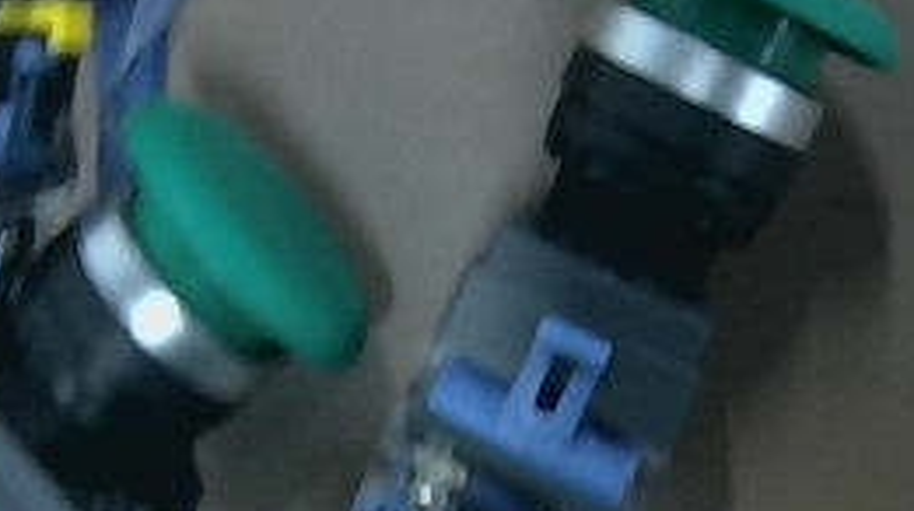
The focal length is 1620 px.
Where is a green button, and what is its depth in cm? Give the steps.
Location: (236, 236)
Endpoints: (123, 126), (353, 356)
Apparent span = √((353 − 123)² + (356 − 126)²) = 325 px
Physical span ≈ 3.6 cm
Distance = focal length × physical span ÷ apparent span = 1620 × 3.6 ÷ 325 = 17.9 cm
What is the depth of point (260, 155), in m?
0.195
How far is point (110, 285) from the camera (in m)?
0.180
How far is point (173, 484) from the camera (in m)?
0.197
